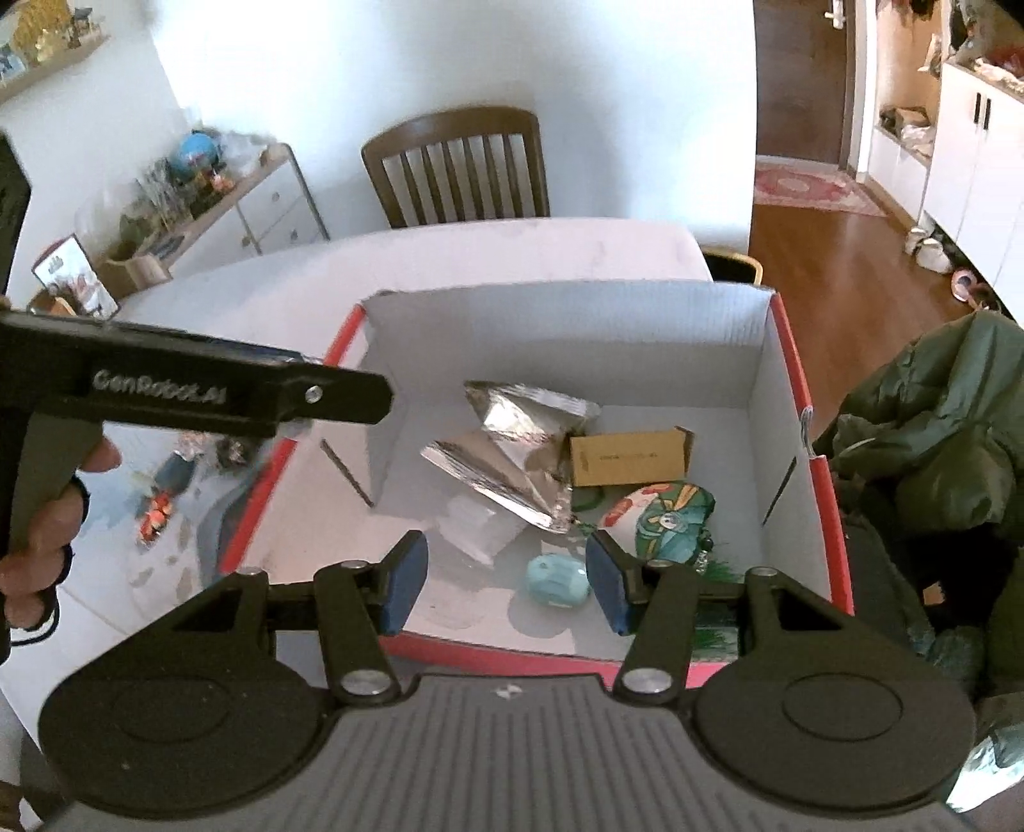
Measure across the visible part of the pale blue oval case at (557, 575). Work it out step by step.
True size ≈ 3.1 cm
Opposite edges: (557, 552), (557, 607)
Size in the image = 607 - 552 = 55 px
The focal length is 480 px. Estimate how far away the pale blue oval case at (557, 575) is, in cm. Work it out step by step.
Depth = focal length × true size / size in the image = 480 × 3.1 / 55 = 27.1 cm
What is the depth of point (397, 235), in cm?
59.6
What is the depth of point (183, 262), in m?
0.821
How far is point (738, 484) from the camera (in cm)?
28.3
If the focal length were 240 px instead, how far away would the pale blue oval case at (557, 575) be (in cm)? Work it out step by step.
Depth = focal length × true size / size in the image = 240 × 3.1 / 55 = 13.5 cm
